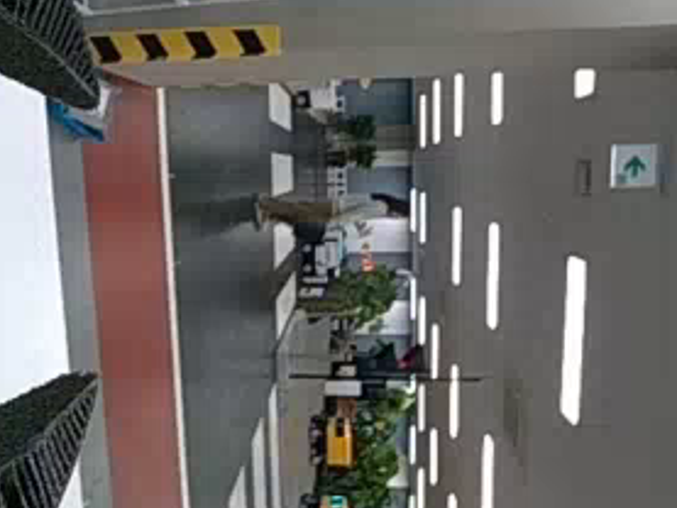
### quick q: the spot at (189, 467) farther from cam than the spot at (213, 228)? True or false?
false

### quick check: the spot at (558, 421) or the spot at (345, 72) closer to cam?
Pretty sure it's the spot at (345, 72).

### Which object has the greater depth, the spot at (497, 106) or the spot at (20, 125)?
The spot at (497, 106) lies farther out.

### Is distance camera to the spot at (546, 128) smaller than 3 m? True or false?
false

### Calculate the distance from the spot at (189, 467) to the spot at (497, 106).
They're about 4.98 m apart.

